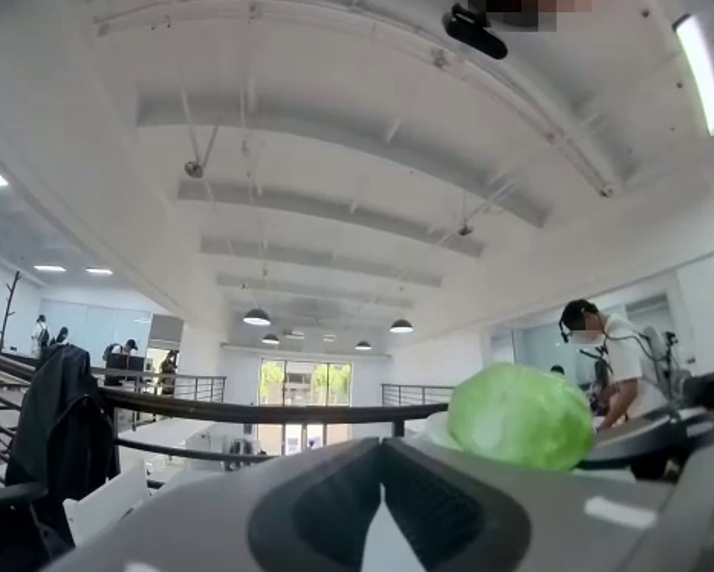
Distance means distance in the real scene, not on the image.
The distance from the spot at pixel (436,273) to the spot at pixel (227,390) is 5.7 meters.
For the spot at pixel (494,266) versus the spot at pixel (227,390), the deeper object is the spot at pixel (227,390).
Looking through the camera, the spot at pixel (552,179) is about 2.4 meters away.
When the spot at pixel (422,364) and the spot at pixel (497,271) are compared by distance to the camera, the closer is the spot at pixel (497,271).
From the viewpoint of this photo, the spot at pixel (289,271) is 4.7 meters away.
Between the spot at pixel (289,271) and the spot at pixel (494,266), the distance is 4.0 meters.
In camera coordinates, the spot at pixel (436,273) has a depth of 4.8 meters.
